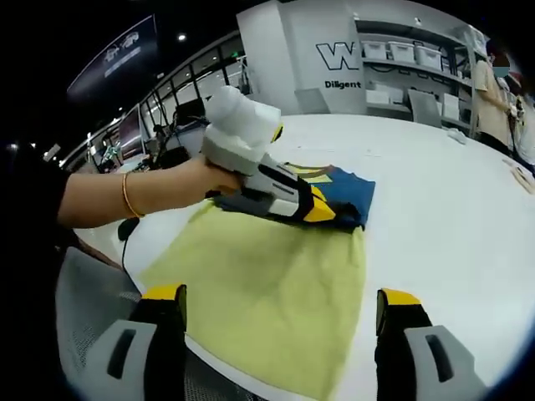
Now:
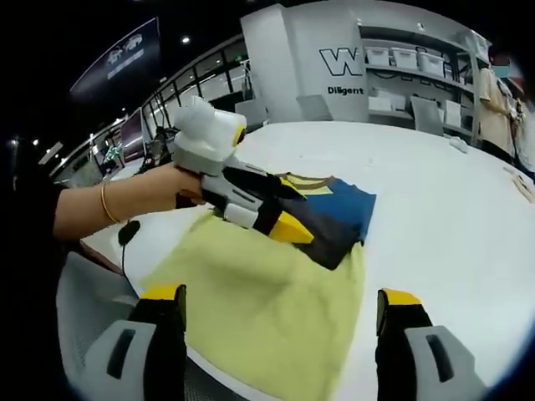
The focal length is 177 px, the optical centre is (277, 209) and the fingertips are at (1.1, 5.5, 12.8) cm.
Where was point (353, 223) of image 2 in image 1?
[353, 209]
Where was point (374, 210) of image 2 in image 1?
[373, 197]
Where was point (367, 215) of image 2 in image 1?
[367, 201]
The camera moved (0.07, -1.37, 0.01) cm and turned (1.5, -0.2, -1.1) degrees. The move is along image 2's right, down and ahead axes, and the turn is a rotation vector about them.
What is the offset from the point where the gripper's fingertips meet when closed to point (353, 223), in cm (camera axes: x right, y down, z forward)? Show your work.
Match in image 1: (353, 209)
Lens distortion: small
Without the rotation = (353, 209) rotated by (-1.5, 0.2, 1.1) degrees = (354, 215)
Parallax in y = 215 - 223 = -8 px, too small to triangulate
Depth by eye: about 28.3 cm
Right of the camera: about 13.0 cm
Down from the camera: about 2.4 cm
Offset = (right, down, depth) - fingertips = (13.0, 2.4, 28.3) - (1.1, 5.5, 12.8) = (11.9, -3.1, 15.5) cm
Between the fingers? no
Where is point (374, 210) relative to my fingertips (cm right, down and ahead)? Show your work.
Match in image 1: (373, 197)
Lens distortion: too large to triangulate
Depth by eye: about 30.9 cm
Right of the camera: about 18.9 cm
Down from the camera: about 0.2 cm
Offset = (right, down, depth) - fingertips = (18.9, 0.2, 30.9) - (1.1, 5.5, 12.8) = (17.8, -5.3, 18.1) cm
Between the fingers? no
